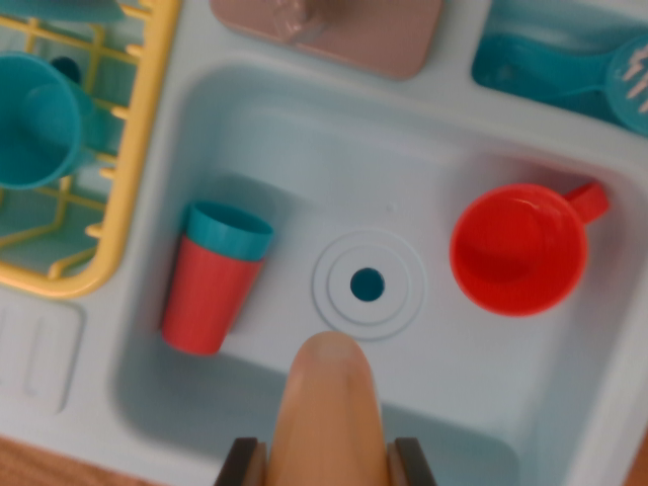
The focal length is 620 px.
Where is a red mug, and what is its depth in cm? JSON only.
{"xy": [518, 247], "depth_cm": 30.9}
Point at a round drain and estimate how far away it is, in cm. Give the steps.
Position in the image: (370, 277)
Opposite edges: (313, 285), (424, 285)
Size in the image = 424 - 313 = 111 px
Actual size ≈ 5.8 cm
Distance from the camera = focal length × actual size / size in the image = 620 × 5.8 / 111 = 32.4 cm
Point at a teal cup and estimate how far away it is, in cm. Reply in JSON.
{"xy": [51, 122], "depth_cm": 31.0}
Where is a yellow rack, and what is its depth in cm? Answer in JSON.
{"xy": [158, 14], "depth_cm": 24.0}
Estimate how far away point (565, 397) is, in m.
0.294
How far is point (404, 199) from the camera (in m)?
0.315
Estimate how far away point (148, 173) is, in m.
0.256
